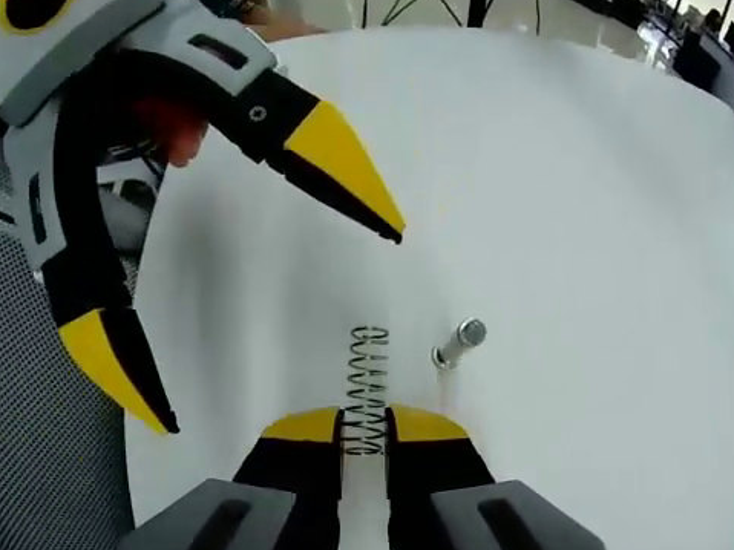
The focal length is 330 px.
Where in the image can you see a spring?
[368, 382]

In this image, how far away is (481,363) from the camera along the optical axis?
0.17 meters

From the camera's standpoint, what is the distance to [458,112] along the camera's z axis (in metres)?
0.26

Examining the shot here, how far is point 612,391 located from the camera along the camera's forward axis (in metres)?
0.15

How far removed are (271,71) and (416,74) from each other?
0.25 metres

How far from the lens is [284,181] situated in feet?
0.76

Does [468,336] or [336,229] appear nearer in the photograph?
[468,336]

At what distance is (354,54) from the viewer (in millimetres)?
310

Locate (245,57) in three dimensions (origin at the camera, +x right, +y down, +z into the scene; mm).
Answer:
(-41, -75, 87)

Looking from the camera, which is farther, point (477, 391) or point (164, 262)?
point (164, 262)

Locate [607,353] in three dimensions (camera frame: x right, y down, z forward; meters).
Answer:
(0.157, 0.051, 0.164)

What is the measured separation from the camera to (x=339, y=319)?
18.5 cm

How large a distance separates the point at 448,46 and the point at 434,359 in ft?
1.17

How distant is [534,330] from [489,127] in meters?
0.17

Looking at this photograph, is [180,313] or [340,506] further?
[180,313]

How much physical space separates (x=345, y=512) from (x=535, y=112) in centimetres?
35.4

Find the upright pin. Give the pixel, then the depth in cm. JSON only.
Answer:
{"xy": [462, 340], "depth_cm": 12.1}

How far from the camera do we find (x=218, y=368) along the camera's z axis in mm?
175

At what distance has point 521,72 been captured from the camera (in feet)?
0.95
